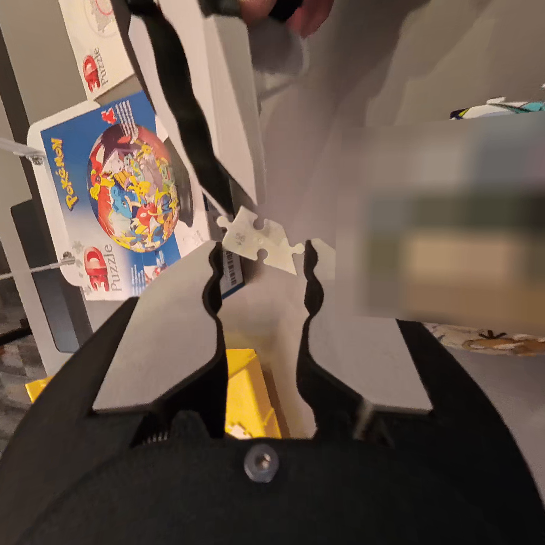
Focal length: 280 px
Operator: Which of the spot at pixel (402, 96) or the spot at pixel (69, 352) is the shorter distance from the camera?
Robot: I'd say the spot at pixel (402, 96).
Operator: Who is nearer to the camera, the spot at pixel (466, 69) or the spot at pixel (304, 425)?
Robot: I'd say the spot at pixel (466, 69).
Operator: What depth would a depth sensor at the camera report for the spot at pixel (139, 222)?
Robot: It's 27.4cm away.
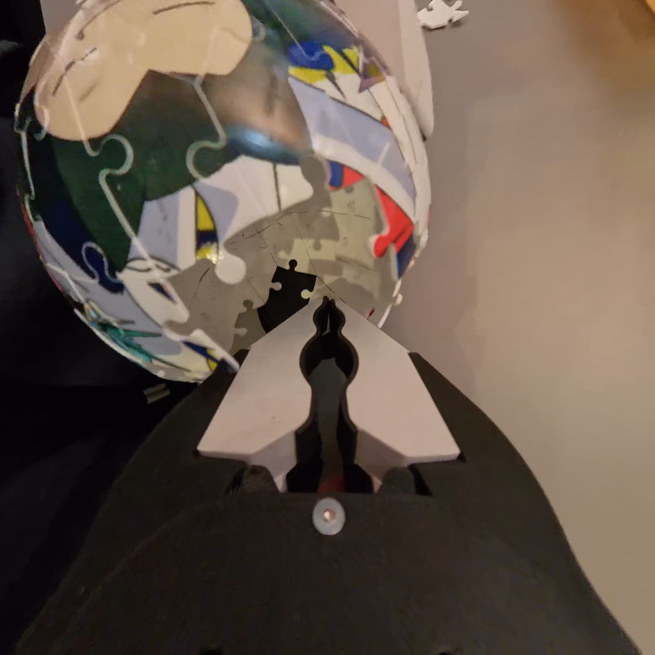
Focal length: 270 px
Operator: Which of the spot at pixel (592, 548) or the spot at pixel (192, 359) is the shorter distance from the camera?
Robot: I'd say the spot at pixel (192, 359).
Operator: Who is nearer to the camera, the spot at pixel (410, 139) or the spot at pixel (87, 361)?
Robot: I'd say the spot at pixel (410, 139).
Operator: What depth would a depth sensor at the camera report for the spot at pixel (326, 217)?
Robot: It's 6.2cm away.
